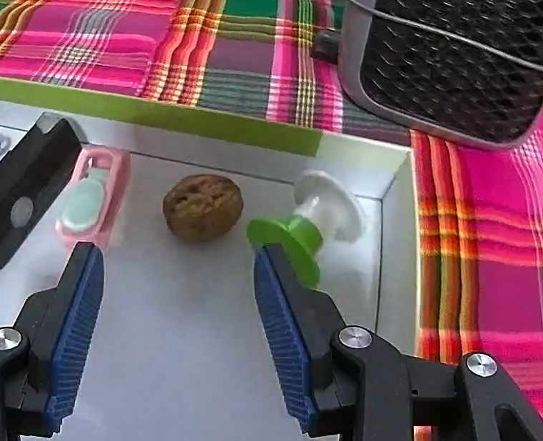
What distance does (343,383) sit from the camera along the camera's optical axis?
3.16 inches

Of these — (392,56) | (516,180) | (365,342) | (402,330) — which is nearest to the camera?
(365,342)

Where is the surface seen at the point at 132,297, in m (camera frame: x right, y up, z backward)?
(-0.050, -0.030, -0.156)

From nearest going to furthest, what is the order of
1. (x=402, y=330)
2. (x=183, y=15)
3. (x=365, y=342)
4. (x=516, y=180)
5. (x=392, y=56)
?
(x=365, y=342), (x=402, y=330), (x=392, y=56), (x=516, y=180), (x=183, y=15)

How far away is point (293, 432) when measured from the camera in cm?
14.0

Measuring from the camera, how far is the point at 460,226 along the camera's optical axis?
0.628 feet

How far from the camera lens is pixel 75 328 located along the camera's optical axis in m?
0.084

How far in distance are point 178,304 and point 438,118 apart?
144mm

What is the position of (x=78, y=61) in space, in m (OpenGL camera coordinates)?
(-0.109, 0.090, -0.221)

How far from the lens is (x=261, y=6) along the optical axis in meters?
0.270

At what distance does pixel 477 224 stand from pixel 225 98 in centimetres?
14.0

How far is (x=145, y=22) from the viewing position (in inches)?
9.65

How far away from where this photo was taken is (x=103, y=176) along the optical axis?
0.160m

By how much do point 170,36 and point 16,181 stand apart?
141 mm

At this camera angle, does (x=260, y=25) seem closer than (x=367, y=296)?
No

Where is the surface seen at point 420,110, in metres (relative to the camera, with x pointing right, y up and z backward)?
(0.073, 0.048, -0.197)

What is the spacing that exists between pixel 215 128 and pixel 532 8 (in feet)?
0.471

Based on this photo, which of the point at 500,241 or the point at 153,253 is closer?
the point at 153,253

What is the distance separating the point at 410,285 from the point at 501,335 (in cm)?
6.6

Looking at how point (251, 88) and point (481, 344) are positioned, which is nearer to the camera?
point (481, 344)

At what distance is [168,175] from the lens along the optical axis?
18.5 cm

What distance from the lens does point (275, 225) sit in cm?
14.6

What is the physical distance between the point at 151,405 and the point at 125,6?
0.808ft
